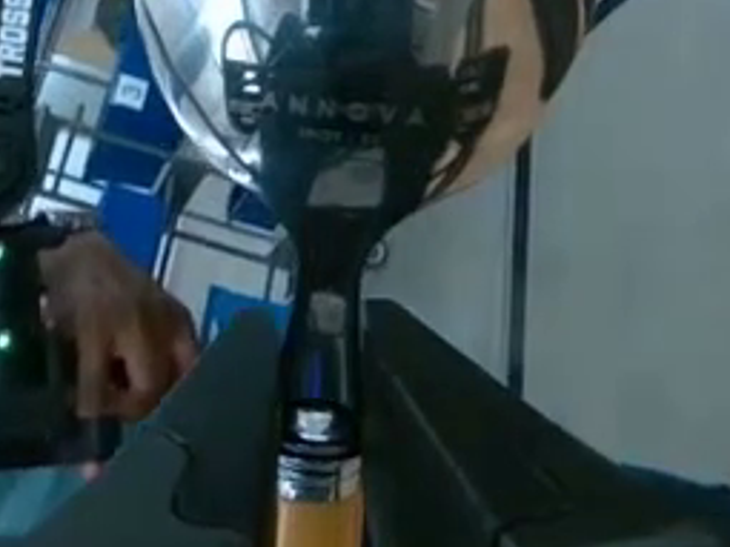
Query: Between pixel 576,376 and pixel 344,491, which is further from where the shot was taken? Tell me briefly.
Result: That would be pixel 576,376.
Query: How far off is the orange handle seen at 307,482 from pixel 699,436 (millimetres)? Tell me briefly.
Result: Just about 1988mm.
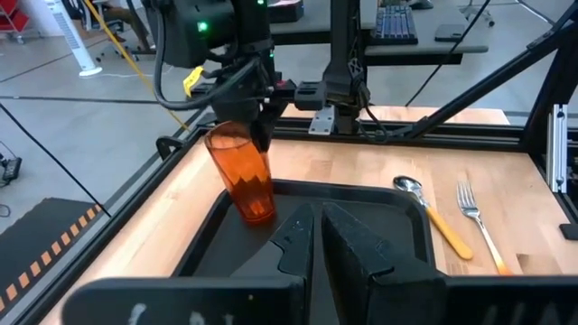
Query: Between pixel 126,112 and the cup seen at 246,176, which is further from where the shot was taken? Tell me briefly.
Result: That would be pixel 126,112.
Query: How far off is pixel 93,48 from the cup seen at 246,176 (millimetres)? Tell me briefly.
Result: Just about 5631mm.
